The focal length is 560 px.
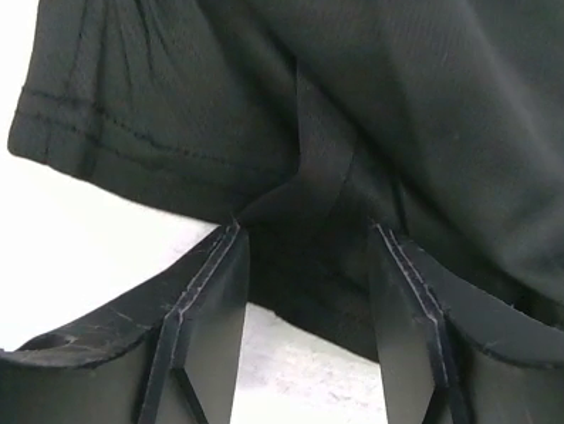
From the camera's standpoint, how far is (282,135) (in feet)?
0.48

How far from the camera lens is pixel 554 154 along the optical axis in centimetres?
14.1

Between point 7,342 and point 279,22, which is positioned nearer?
point 279,22

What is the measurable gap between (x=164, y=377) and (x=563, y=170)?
0.378 ft

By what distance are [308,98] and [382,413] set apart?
104mm

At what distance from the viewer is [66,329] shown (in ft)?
0.27

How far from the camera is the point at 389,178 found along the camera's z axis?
14.7 cm

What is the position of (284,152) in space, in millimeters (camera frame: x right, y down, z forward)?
(1, -16, 148)

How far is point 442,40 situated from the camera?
12.6cm

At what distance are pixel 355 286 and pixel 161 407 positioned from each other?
0.09 meters

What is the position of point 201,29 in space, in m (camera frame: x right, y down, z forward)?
(-0.021, -0.047, 0.140)

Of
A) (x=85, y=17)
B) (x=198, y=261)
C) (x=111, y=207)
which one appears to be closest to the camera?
(x=198, y=261)

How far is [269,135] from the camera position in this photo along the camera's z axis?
14.7 centimetres

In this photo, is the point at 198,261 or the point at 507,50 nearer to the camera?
the point at 198,261

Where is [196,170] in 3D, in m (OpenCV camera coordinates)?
(-0.022, -0.011, 0.147)

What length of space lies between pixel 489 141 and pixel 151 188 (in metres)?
0.09

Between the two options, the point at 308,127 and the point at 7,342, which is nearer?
the point at 308,127

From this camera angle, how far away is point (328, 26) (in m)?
0.13

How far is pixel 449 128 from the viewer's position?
0.439 ft

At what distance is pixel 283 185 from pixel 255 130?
0.056 ft

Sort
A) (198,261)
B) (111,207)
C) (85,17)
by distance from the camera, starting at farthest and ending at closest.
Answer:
(111,207), (85,17), (198,261)

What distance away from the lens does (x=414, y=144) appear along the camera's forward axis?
0.14 metres

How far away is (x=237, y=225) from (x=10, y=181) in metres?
0.06
